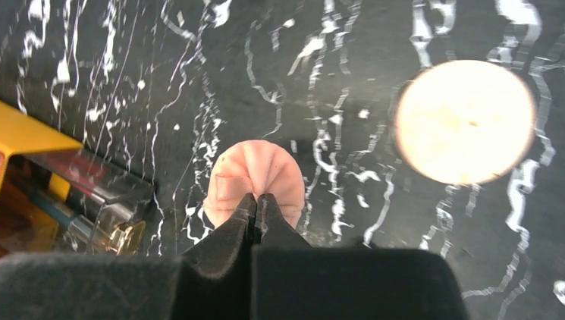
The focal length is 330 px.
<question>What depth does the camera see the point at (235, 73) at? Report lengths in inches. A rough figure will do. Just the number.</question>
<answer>10</answer>
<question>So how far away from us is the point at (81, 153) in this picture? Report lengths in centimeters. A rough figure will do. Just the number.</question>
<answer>29</answer>
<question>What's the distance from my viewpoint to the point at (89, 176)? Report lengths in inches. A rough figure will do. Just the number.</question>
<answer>11</answer>
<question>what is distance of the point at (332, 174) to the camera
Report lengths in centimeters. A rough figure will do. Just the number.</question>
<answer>26</answer>
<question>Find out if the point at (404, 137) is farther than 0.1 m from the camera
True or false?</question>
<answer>true</answer>
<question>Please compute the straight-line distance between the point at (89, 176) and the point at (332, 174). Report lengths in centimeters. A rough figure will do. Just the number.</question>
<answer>21</answer>
